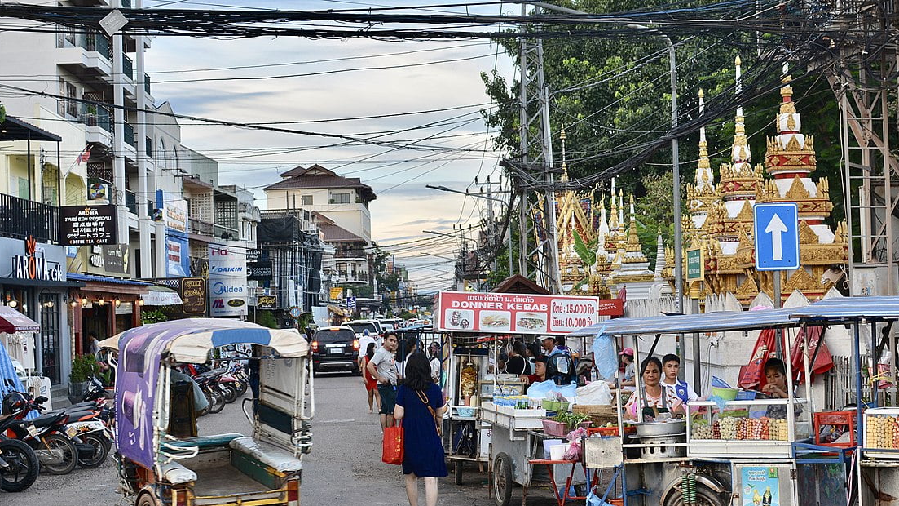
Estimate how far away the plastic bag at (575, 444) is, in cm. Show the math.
Edge pixels: (579, 427), (571, 461)
Actual span: about 33.8 cm
Span in the image = sqrt((579 - 571)^2 + (461 - 427)^2) = 35 px
Focal length: about 1100 px
Distance from the camera = focal length * actual span / span in the image = 1100 * 33.8 / 35 = 1062.3 cm
